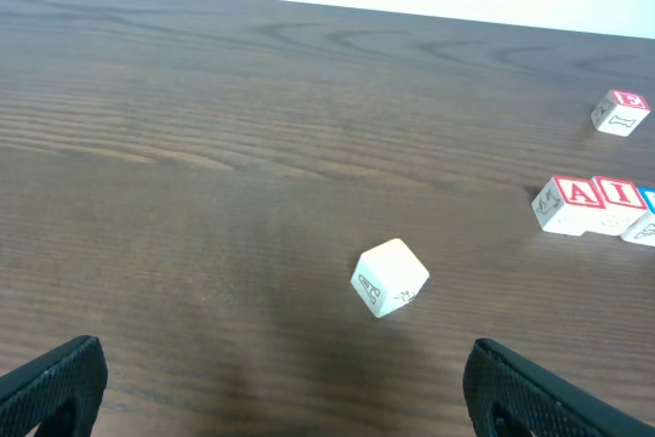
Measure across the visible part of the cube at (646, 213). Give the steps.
True size: about 4.1 cm
Edge pixels: (643, 244), (650, 188)
Size in the image = sqrt((650 - 643)^2 + (244 - 188)^2) = 56 px
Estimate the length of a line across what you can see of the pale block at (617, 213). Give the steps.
True size: about 4.2 cm
Edge pixels: (616, 236), (620, 180)
Size in the image = sqrt((620 - 616)^2 + (236 - 180)^2) = 56 px
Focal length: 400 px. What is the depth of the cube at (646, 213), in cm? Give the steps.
Depth = focal length * true size / size in the image = 400 * 4.1 / 56 = 29.3 cm
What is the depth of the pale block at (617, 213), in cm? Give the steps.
Depth = focal length * true size / size in the image = 400 * 4.2 / 56 = 30.0 cm
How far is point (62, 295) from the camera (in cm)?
23.0
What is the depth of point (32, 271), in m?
0.24
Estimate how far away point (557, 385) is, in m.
0.07
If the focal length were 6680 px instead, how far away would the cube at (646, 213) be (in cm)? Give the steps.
Depth = focal length * true size / size in the image = 6680 * 4.1 / 56 = 489.1 cm
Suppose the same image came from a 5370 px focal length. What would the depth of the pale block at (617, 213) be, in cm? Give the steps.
Depth = focal length * true size / size in the image = 5370 * 4.2 / 56 = 402.8 cm
